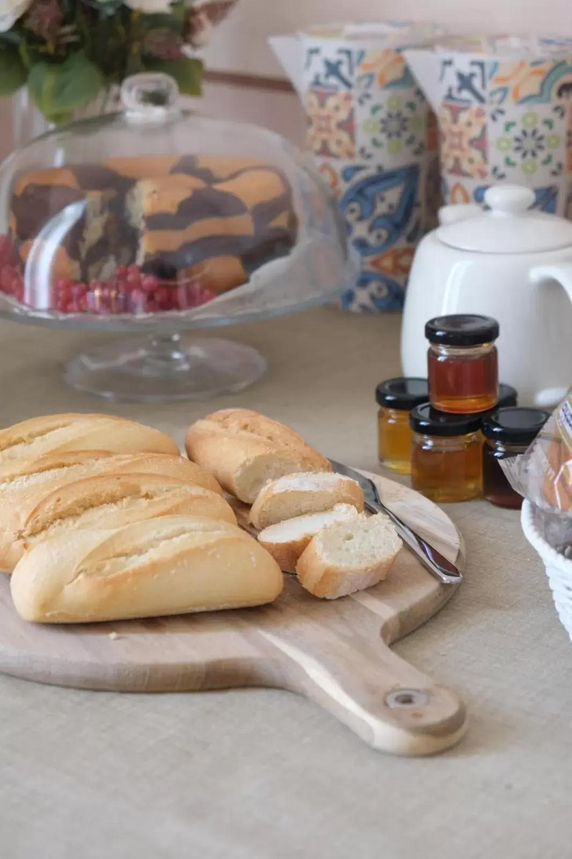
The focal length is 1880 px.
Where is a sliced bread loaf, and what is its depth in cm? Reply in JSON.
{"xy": [248, 450], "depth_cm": 101.3}
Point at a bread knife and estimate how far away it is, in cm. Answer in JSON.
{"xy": [404, 530], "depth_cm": 98.0}
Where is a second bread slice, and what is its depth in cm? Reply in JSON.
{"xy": [303, 496], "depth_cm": 97.0}
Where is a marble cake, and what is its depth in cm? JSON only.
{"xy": [159, 217], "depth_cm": 122.2}
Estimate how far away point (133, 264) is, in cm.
121.1
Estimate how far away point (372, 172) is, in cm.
141.2
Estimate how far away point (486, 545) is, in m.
1.007
